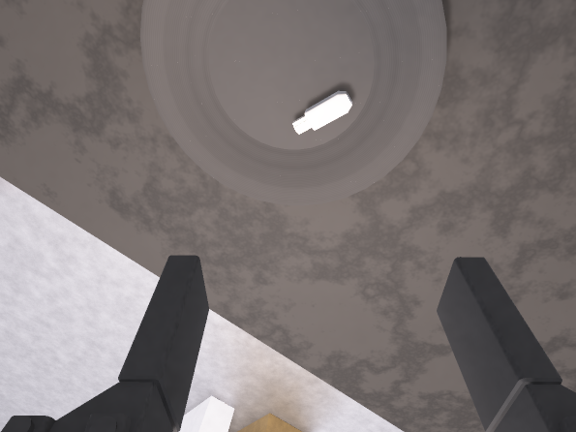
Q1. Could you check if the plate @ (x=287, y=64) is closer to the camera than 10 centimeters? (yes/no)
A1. No

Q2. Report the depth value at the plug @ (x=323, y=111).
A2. 31.8 centimeters

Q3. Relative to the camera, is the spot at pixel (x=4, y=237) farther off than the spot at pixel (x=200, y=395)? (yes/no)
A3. No

